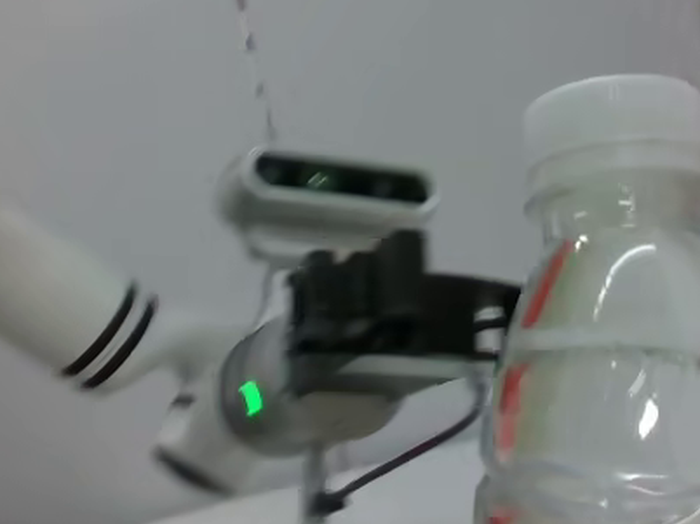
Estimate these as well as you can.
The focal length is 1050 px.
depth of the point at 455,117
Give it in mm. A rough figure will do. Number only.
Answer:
897
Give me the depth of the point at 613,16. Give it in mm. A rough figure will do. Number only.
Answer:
910
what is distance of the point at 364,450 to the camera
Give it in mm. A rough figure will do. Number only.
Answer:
916
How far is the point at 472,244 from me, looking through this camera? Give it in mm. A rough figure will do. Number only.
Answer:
910
